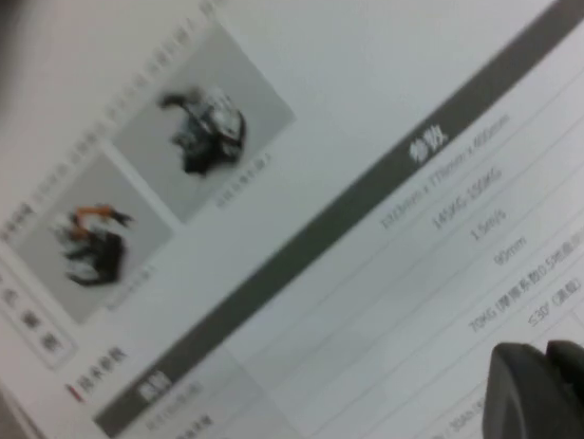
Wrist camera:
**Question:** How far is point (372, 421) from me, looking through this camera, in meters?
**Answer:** About 0.237 m.

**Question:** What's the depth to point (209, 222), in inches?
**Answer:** I'd say 9.4 in.

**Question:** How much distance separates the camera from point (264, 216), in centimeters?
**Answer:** Approximately 23.6 cm.

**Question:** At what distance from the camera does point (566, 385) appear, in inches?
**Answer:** It's roughly 3.7 in from the lens.

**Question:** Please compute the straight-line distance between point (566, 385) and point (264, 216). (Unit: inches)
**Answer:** It's about 6.0 in.

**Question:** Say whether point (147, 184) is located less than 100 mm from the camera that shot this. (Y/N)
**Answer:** N

